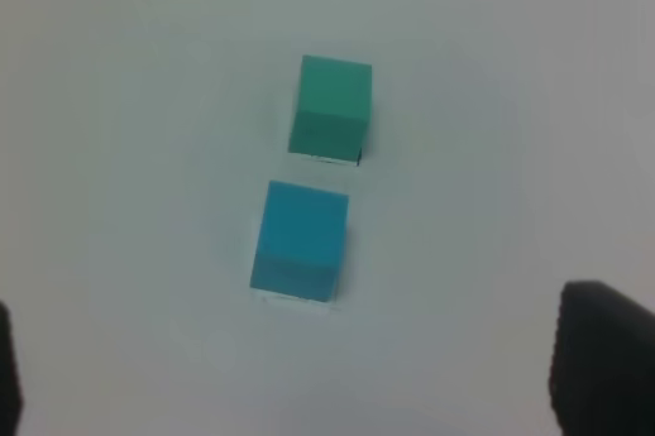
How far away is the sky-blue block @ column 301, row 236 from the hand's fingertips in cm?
24.1 cm

